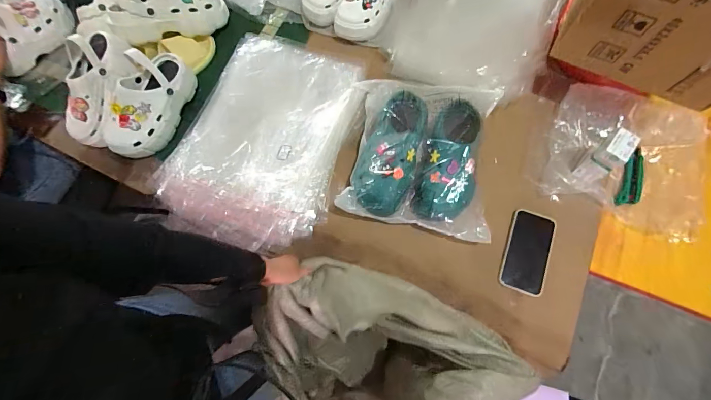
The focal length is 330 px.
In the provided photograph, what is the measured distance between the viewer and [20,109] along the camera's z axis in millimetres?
801

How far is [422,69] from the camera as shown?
758mm

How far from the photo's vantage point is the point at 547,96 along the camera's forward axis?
2.533 feet

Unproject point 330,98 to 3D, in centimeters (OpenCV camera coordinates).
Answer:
(-5.4, -22.2, 71.9)

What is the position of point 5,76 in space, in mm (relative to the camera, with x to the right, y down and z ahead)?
(-857, -302, 804)

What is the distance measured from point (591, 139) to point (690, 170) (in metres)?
0.190

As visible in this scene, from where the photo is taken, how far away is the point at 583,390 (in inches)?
39.52

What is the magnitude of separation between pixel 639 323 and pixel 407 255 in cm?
105.4

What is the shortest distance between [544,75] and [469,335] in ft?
2.008

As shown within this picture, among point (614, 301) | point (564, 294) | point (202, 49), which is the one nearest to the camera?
point (564, 294)

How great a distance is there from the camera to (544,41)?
726mm

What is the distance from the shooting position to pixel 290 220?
64.0 cm

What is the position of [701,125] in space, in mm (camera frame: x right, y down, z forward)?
(748, -162, 710)

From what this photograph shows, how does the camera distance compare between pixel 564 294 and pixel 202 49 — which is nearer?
pixel 564 294

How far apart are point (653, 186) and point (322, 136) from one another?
68.5cm

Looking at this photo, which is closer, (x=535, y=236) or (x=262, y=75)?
(x=535, y=236)

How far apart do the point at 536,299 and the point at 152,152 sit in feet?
2.772

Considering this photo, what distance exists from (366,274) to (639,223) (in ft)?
1.822

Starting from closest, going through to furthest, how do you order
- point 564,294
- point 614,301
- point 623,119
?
point 564,294, point 623,119, point 614,301

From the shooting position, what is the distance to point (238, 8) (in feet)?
2.799

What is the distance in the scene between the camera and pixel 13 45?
78.0 centimetres

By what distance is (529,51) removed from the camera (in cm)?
69.9

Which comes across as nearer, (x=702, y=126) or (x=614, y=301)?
(x=702, y=126)
